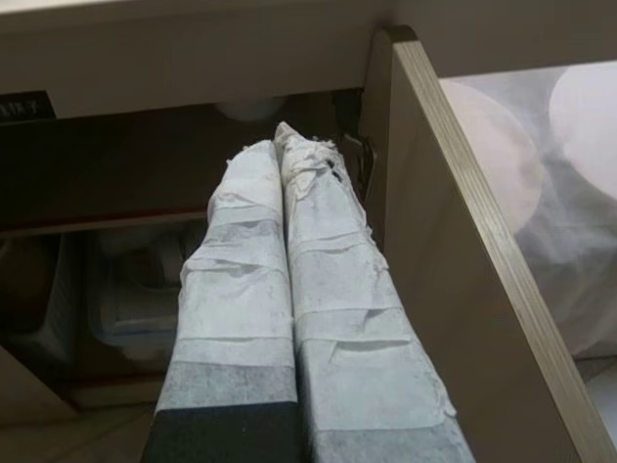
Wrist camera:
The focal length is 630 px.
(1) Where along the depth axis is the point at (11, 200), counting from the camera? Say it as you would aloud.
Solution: Seventy centimetres.
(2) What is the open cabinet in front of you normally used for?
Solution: Storing household items
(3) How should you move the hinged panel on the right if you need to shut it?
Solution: Push it gently, keeping your fingers clear
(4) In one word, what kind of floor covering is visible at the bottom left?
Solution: Tile
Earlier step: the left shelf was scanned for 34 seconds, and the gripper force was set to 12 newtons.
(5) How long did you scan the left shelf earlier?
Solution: I scanned the left shelf for 34 seconds.
